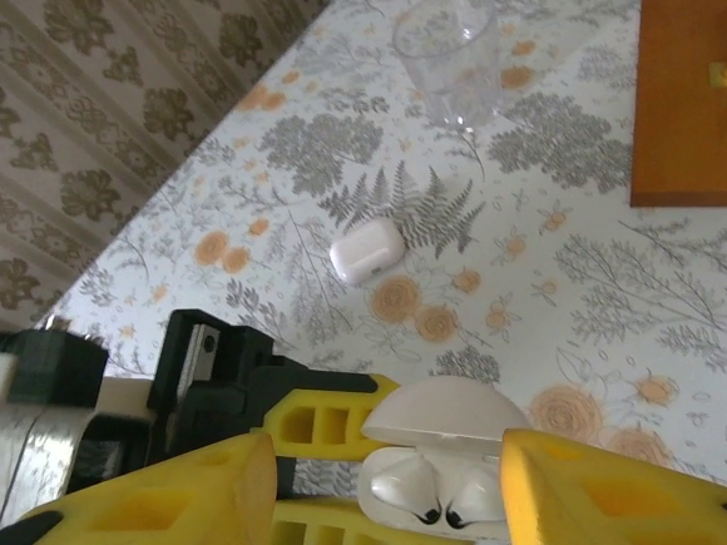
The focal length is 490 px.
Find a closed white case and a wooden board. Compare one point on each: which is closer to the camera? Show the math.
Closed white case: pixel (367, 251), depth ≈ 38.5 cm
Wooden board: pixel (711, 94), depth ≈ 34.5 cm
Depths: 34.5 < 38.5
Closer to the camera: wooden board
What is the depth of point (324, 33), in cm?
61.7
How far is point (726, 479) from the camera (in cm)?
24.9
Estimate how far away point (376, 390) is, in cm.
14.8
